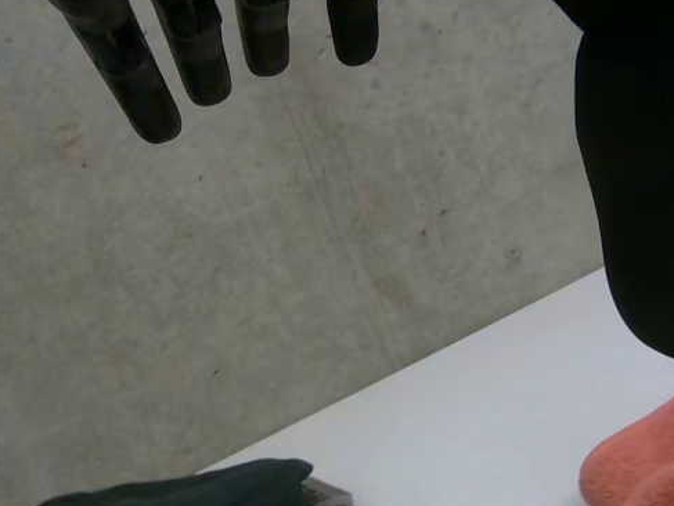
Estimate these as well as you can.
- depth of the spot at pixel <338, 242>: 68.4 centimeters
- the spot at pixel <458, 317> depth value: 72.4 centimeters
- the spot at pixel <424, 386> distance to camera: 61.0 centimeters
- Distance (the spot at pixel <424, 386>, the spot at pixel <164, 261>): 33.0 centimeters
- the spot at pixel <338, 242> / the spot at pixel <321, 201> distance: 5.6 centimeters
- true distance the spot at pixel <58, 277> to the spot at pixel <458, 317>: 48.6 centimeters
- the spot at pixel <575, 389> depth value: 46.2 centimeters
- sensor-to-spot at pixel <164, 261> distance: 63.6 centimeters
